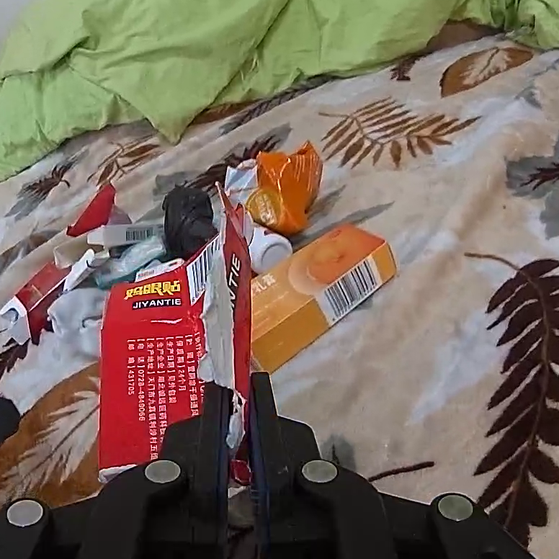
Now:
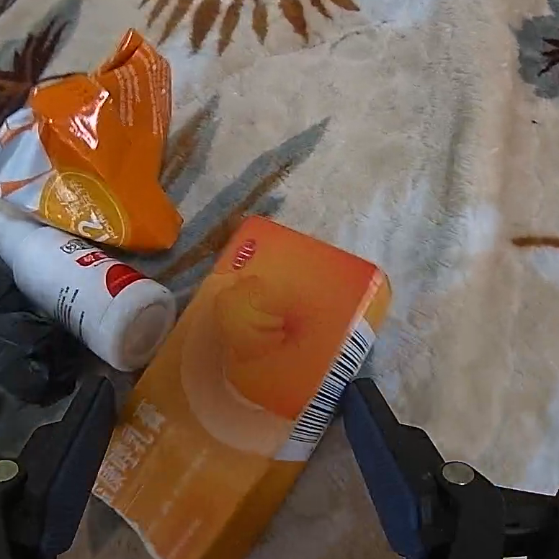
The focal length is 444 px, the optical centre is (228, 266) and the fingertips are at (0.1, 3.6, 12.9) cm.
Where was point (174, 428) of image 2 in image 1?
[277, 284]
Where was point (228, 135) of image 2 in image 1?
[343, 202]
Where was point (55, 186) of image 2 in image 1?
[255, 196]
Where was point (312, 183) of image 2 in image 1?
[375, 225]
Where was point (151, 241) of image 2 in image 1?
[292, 227]
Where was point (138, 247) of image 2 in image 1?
[285, 229]
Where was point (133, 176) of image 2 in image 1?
[291, 199]
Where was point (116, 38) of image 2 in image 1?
[300, 144]
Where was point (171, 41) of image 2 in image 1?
[332, 159]
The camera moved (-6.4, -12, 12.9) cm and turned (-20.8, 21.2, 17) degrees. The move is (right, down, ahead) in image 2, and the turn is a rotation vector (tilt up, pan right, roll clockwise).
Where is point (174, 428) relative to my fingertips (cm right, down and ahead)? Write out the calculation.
In image 1: (277, 284)
Lens distortion: small
With the camera's turn undone = (277, 284) rotated by (20.8, -21.2, -17) degrees = (86, 126)
Parallax in y = 126 - 428 = -302 px
Pixels from centre = 126 - 266 = -140 px
Depth = (focal length * move down - pixels from centre * move ahead) / parallax = (444 * (-12) - (-140) * 12.9) / (-302) = (-5328 - (-1806)) / (-302) = -3522 / (-302) = 11.7 cm
Right of the camera ~ -1.5 cm
Down from the camera ~ 4.5 cm
From the fingertips = (right, down, depth) - fingertips = (-1.5, 4.5, 11.7) - (0.1, 3.6, 12.9) = (-1.6, 0.9, -1.2) cm
Between the fingers? yes
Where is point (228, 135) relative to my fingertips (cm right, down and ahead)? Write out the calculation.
In image 1: (343, 202)
Lens distortion: small
With the camera's turn undone = (343, 202) rotated by (20.8, -21.2, -17) degrees = (128, 13)
Parallax in y = 13 - 135 = -122 px
Pixels from centre = 13 - 266 = -253 px
Depth = (focal length * move down - pixels from centre * move ahead) / parallax = (444 * (-12) - (-253) * 12.9) / (-122) = (-5328 - (-3263.7)) / (-122) = -2064.3 / (-122) = 16.9 cm
Right of the camera ~ 0.0 cm
Down from the camera ~ -5.2 cm
From the fingertips = (right, down, depth) - fingertips = (0.0, -5.2, 16.9) - (0.1, 3.6, 12.9) = (-0.1, -8.8, 4.0) cm
Between the fingers? no
